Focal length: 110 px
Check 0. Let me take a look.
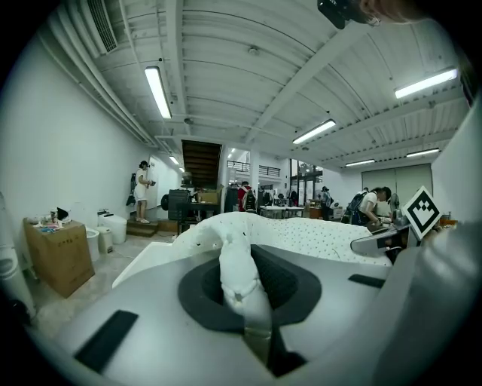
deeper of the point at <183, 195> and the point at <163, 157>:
point at <163, 157>
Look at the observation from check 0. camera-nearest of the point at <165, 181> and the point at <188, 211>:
point at <188, 211>
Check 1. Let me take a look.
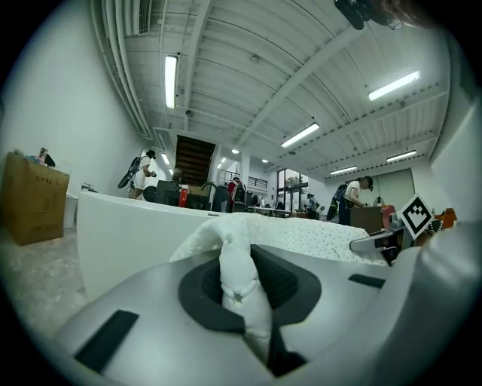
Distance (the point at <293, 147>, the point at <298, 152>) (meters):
0.25
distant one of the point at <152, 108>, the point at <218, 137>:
point at <218, 137>
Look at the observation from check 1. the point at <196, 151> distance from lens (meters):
3.72
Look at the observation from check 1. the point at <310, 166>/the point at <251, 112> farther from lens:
point at <310, 166>
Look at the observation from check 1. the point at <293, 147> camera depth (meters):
3.43
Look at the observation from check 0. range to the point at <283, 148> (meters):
3.71
